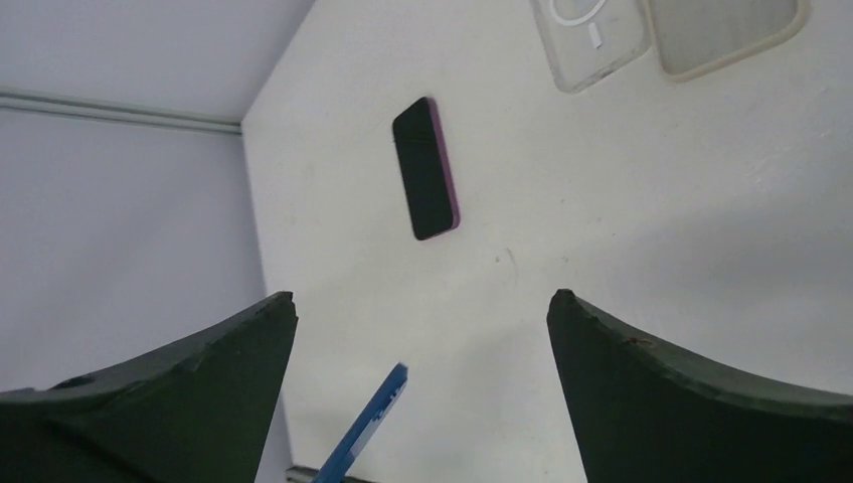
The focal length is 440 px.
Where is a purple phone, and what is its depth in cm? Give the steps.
Location: (418, 140)
Endpoints: (412, 105), (438, 234)
Size in pixels = √((438 − 412)² + (234 − 105)²) = 132 px
Real size ≈ 14.6 cm
Distance from the camera = focal length × real size ÷ size in pixels = 440 × 14.6 ÷ 132 = 48.7 cm
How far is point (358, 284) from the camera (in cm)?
59.6
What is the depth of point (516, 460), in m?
0.40
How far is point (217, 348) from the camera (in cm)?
9.3
